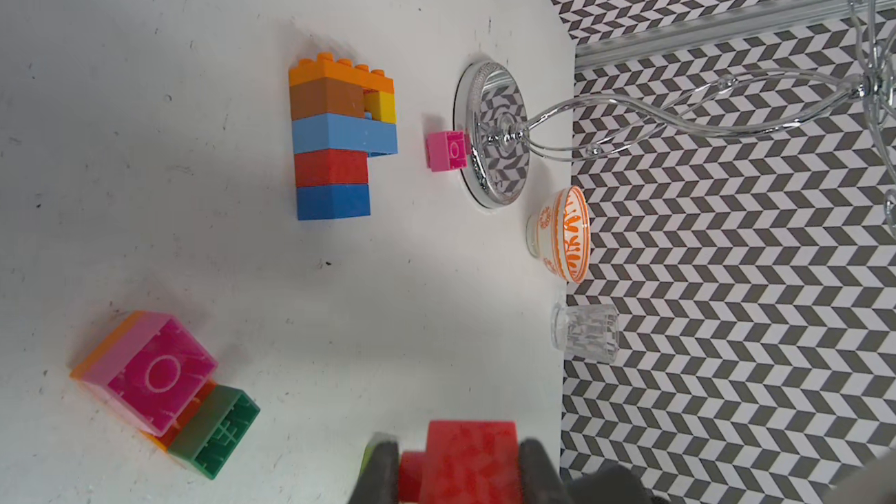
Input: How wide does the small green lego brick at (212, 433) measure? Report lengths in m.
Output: Around 0.023 meters across.
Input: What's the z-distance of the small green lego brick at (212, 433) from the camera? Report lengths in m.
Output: 0.213 meters, roughly.
